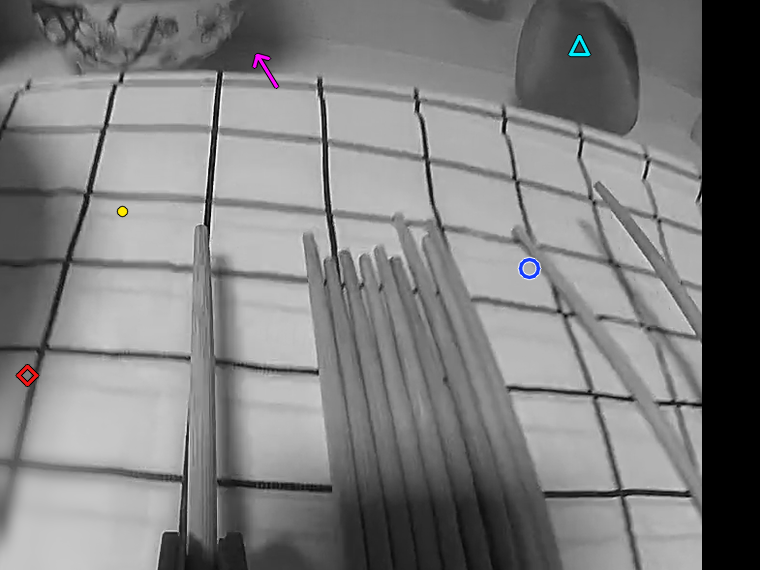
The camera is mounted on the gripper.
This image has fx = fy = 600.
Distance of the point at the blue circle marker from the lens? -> ~244 mm
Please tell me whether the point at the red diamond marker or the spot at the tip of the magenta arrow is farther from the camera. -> the spot at the tip of the magenta arrow
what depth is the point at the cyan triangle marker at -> ~311 mm
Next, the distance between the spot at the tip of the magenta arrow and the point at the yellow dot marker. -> ~173 mm
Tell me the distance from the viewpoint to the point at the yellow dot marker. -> ~209 mm
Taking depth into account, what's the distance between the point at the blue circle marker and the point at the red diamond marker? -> ~194 mm
